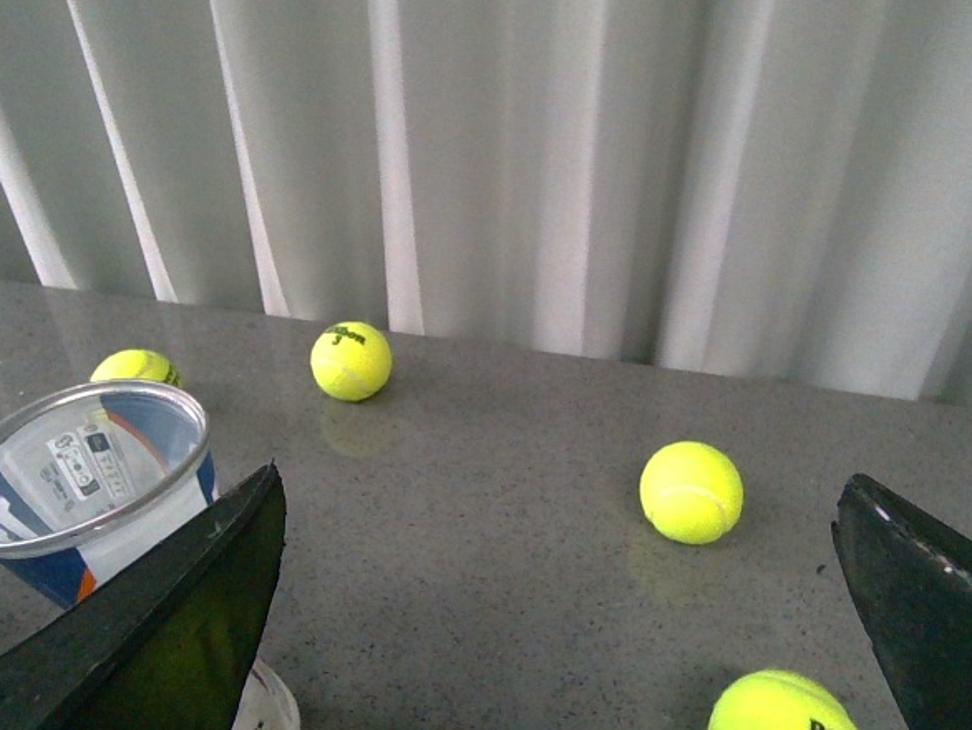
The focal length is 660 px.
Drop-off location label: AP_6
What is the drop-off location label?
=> AP_6
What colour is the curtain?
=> Light grey or white
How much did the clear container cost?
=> Can't tell from the photo
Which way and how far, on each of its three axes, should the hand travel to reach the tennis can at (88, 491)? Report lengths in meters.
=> 0.161 m left / 0.103 m down / 0.108 m forward
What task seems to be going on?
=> Probably putting tennis balls into a can
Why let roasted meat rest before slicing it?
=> Resting helps the meat keep more of its juices when it is cut.
